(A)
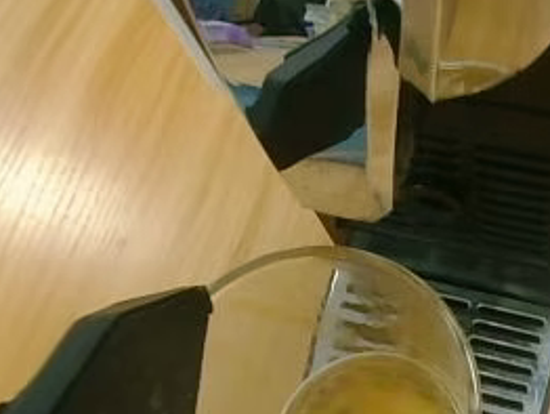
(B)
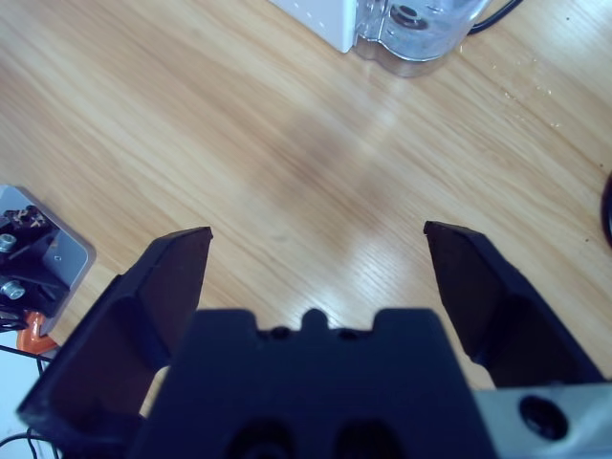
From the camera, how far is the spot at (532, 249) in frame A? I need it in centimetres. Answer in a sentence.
The camera is 16.9 cm from the spot at (532, 249) in frame A.

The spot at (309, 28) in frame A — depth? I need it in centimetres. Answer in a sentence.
The camera is 8.2 cm from the spot at (309, 28) in frame A.

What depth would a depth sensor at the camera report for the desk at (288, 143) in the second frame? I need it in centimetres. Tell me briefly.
24.1 cm.

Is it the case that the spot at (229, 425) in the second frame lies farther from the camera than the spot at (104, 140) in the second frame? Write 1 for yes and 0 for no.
0

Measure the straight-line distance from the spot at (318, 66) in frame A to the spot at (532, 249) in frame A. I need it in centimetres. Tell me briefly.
Estimated: 11.1 cm.

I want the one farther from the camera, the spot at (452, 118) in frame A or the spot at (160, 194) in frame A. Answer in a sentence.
The more distant is the spot at (160, 194) in frame A.

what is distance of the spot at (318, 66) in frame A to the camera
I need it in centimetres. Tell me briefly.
Somewhere near 8.5 cm.

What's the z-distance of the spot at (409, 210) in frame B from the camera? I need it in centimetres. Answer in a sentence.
Its depth is about 23.8 cm.

